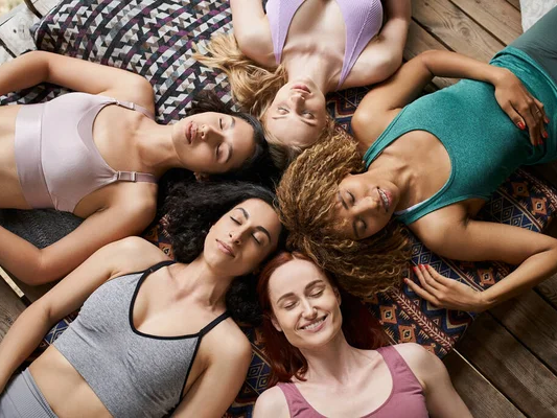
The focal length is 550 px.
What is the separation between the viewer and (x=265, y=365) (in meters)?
2.86

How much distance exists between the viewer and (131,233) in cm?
287

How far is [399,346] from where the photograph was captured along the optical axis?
273 centimetres

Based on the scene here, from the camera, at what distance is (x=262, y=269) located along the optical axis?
9.07ft

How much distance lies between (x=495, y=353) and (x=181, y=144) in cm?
205

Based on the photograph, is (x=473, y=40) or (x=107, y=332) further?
(x=473, y=40)

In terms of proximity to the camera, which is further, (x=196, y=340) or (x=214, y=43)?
(x=214, y=43)

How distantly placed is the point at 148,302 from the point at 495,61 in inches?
88.6

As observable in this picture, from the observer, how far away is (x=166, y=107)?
10.3 ft

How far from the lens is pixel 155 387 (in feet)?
8.45

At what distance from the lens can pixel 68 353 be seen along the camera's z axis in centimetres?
261

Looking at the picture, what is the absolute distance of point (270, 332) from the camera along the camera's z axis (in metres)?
2.83

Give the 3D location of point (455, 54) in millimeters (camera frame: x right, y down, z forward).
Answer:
(963, -840, 3005)

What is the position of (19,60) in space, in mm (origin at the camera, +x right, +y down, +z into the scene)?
(-1377, -792, 2973)

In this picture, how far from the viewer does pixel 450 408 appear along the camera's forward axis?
2.66 m

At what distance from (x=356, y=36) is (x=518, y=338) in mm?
1904

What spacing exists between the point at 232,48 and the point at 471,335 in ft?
6.90

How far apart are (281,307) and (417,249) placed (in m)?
0.85

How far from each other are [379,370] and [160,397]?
1043 millimetres

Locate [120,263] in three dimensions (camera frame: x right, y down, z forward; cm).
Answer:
(-77, 27, 273)
